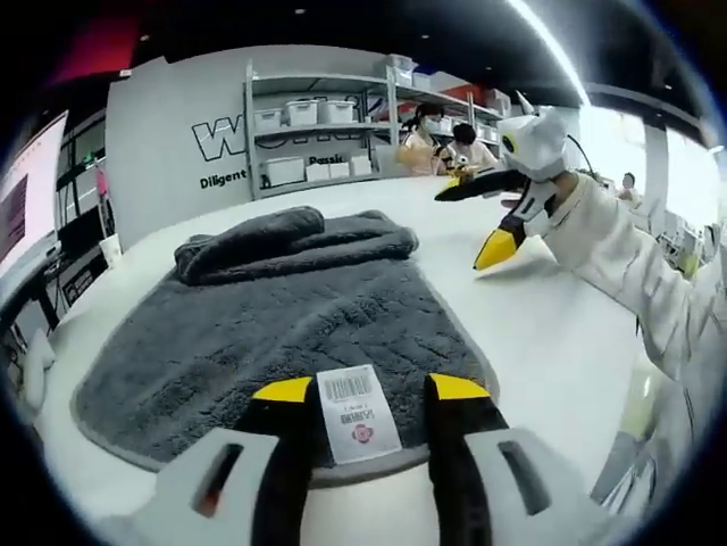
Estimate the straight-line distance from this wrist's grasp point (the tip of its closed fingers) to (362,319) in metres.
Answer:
0.05

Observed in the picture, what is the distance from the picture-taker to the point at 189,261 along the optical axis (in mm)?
245

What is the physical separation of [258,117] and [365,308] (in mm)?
2380

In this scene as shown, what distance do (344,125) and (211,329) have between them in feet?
7.89

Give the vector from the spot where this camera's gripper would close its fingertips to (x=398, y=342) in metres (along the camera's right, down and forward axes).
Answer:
(0.022, -0.006, 0.023)

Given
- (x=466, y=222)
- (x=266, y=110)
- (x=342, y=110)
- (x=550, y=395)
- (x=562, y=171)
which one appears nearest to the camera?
(x=550, y=395)

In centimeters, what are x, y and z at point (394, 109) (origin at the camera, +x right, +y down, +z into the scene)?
(29.7, -179.7, 220.5)

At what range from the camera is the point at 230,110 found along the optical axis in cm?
187.4

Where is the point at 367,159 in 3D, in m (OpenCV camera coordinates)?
(-0.005, -1.307, 2.577)

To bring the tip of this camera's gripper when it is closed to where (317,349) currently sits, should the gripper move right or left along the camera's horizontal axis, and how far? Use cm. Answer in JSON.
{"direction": "left", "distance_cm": 3.0}

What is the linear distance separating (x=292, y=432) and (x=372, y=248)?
8.50 inches

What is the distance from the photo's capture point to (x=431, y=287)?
211mm

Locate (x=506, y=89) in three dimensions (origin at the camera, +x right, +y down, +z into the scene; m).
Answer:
(3.054, -4.043, 3.460)

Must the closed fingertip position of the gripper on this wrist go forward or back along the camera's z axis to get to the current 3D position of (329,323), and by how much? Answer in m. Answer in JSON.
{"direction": "forward", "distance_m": 0.045}

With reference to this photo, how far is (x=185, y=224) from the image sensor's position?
71.2 cm

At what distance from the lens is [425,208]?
20.37 inches

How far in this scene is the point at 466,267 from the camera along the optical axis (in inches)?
9.64

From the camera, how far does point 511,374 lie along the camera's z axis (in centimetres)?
11.6

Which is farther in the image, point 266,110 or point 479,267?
point 266,110

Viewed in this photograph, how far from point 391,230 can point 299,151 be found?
271.3 centimetres

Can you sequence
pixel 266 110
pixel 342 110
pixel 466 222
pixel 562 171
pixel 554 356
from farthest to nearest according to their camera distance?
pixel 342 110 → pixel 266 110 → pixel 466 222 → pixel 562 171 → pixel 554 356

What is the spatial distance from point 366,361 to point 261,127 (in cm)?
239.8

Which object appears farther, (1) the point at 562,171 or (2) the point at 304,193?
(2) the point at 304,193

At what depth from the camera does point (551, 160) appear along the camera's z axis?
17.9cm

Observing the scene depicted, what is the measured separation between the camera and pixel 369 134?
277.4 cm

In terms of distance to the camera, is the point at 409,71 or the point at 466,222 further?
the point at 409,71

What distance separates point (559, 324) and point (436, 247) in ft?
0.61
